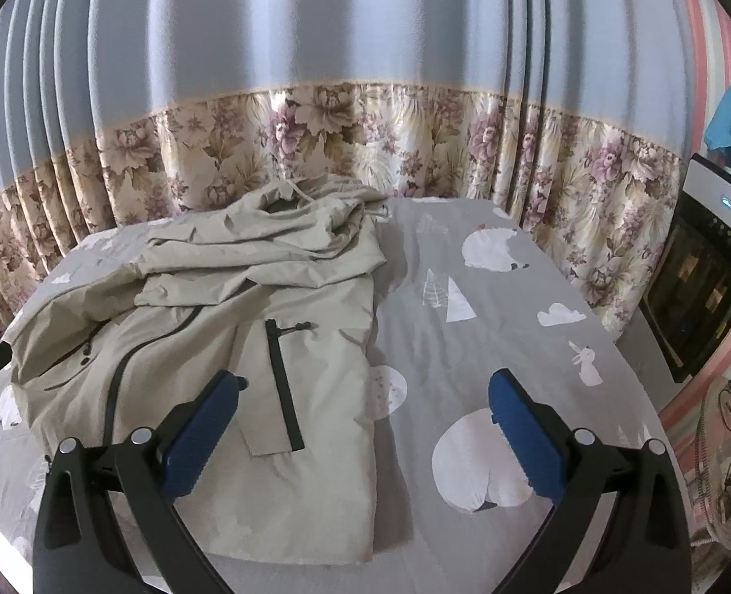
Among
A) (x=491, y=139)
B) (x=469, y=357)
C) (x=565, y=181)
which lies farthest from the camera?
(x=565, y=181)

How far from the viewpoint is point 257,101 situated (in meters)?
0.538

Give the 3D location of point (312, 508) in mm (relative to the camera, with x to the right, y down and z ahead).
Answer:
(-35, 142, 167)

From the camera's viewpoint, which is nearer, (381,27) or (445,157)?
(381,27)

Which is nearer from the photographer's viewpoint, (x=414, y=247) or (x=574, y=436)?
(x=574, y=436)

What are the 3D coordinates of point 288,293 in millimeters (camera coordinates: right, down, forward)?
(-87, -4, 340)

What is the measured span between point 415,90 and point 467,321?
1.567 ft

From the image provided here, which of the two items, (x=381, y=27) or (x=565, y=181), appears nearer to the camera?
(x=381, y=27)

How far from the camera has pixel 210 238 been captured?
391 mm

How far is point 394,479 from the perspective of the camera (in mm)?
197

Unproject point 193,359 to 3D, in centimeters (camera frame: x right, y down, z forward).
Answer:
(-15.6, 5.8, 24.2)

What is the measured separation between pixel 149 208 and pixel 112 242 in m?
0.178

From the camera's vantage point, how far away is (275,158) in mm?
605

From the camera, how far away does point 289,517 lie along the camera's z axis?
0.534 ft

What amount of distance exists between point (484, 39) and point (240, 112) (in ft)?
1.857

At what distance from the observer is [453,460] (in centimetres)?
20.6

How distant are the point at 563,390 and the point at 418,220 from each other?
364 mm

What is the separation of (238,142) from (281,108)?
0.151 meters

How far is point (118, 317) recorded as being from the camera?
0.314 metres

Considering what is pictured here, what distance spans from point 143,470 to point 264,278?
0.302m

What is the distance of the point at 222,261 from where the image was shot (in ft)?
1.193

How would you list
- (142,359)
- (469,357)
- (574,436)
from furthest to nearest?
(469,357)
(142,359)
(574,436)

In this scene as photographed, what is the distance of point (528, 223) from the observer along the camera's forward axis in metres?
0.718
